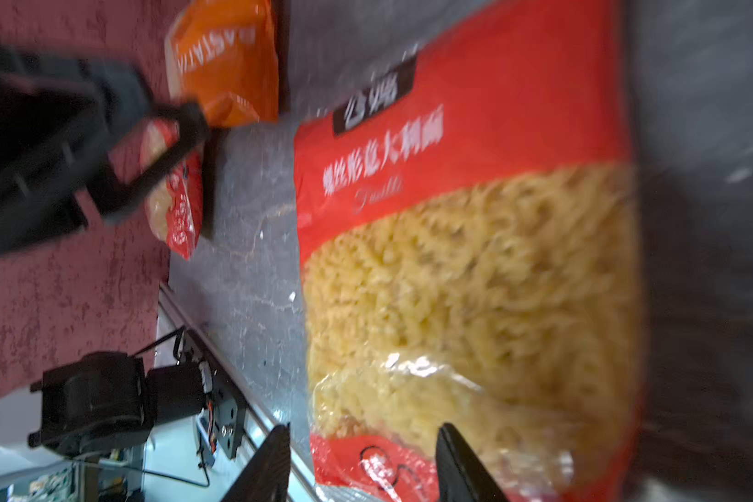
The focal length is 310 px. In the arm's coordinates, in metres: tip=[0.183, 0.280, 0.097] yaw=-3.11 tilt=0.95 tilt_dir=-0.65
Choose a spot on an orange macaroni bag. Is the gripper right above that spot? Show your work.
Orange macaroni bag: at (221, 58)
Where the gripper would land: (426, 411)
Gap right in the picture ≈ -0.205 m
Gap up in the picture ≈ 0.240 m
Picture right, in the arm's axes = (cos(yaw), sin(yaw)) = (cos(-3.11), sin(-3.11)) = (-1.000, -0.032)
Picture up, in the arm's axes = (-sin(yaw), cos(yaw)) = (0.032, -1.000)
Move = gap right · picture right + gap up · picture up = -0.205 · (-1.000, -0.032) + 0.240 · (0.032, -1.000) = (0.213, -0.233) m
Target = tip + move = (0.183, 0.280) + (0.213, -0.233) = (0.396, 0.047) m
Length of the move = √(0.213² + (-0.233)²) = 0.316 m
Lined up (within 0.02 m)? 0.316 ≥ 0.02, so no
